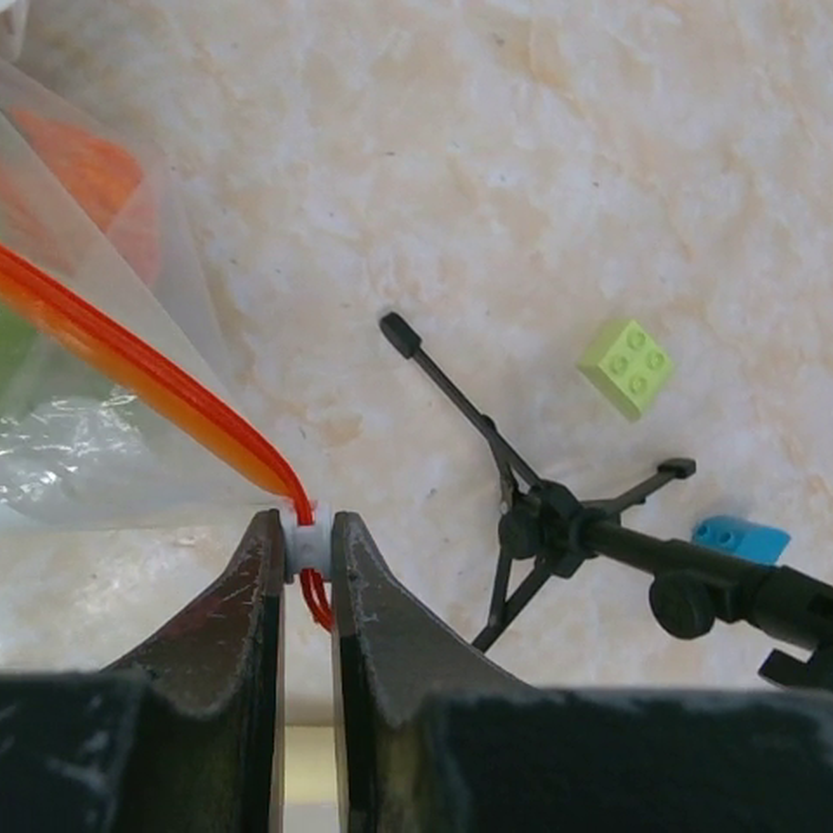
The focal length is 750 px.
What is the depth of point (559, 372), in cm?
39.1
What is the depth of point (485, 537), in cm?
38.6
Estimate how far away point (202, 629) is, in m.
0.087
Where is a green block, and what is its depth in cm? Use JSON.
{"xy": [623, 363], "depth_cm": 37.9}
